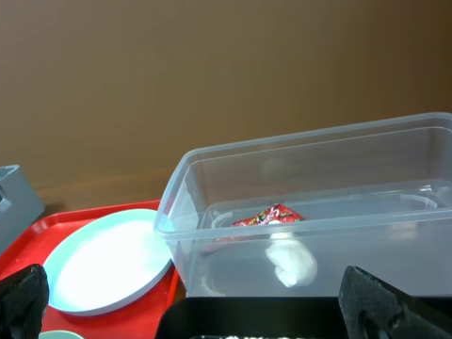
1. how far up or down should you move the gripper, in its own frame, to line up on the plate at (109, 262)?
down by 0.207 meters
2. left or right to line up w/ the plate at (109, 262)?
left
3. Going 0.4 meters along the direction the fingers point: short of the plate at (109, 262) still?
no
